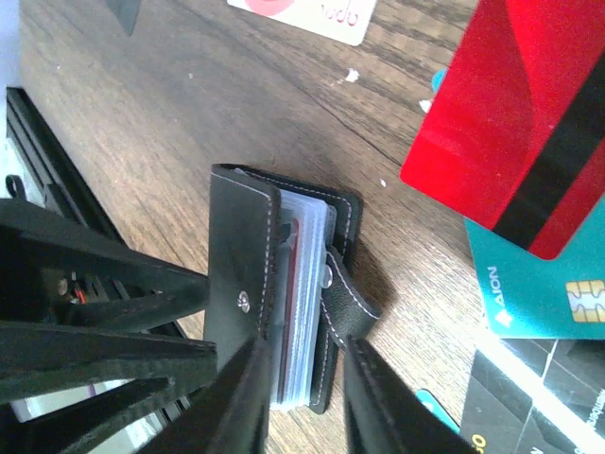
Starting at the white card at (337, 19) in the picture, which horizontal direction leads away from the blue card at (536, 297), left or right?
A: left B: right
A
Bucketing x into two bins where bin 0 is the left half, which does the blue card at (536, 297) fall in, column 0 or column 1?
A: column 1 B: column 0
A
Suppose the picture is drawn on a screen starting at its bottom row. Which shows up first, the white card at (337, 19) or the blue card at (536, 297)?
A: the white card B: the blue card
B
